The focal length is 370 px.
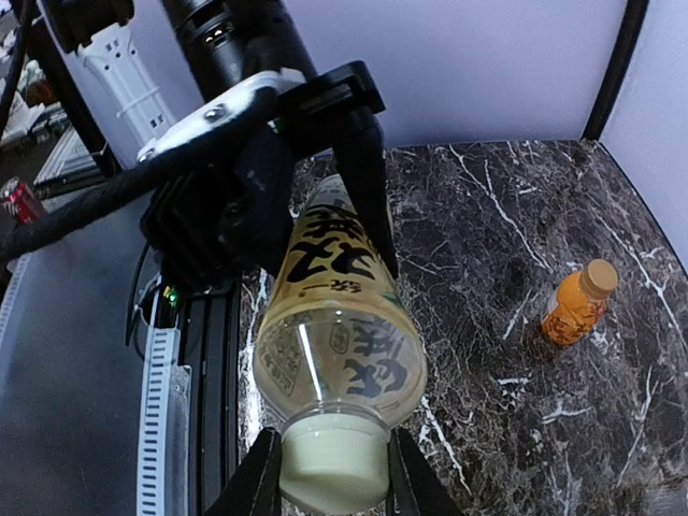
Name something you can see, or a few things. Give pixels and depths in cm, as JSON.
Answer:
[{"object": "squat orange juice bottle", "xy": [575, 305], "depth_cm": 33.6}]

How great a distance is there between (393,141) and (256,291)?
38.4 cm

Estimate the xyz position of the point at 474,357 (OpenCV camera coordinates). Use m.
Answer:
(0.163, 0.114, 0.397)

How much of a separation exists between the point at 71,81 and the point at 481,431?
0.79m

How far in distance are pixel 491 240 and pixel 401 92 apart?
29.1 centimetres

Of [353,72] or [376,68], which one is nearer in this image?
[353,72]

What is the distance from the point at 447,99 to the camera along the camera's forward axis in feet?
1.93

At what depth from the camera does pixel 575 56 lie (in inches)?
19.94

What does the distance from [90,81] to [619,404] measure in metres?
0.92

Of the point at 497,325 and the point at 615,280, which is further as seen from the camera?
the point at 497,325

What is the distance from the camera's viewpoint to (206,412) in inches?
15.06

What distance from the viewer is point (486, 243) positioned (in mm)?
486

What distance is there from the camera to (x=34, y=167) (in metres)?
0.74

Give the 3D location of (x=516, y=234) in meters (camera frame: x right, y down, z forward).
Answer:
(0.265, -0.035, 0.490)

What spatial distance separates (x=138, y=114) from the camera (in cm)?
34.6

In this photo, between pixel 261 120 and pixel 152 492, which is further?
pixel 152 492

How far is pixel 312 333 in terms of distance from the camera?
4.13 inches

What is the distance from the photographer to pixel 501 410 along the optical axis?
0.36m
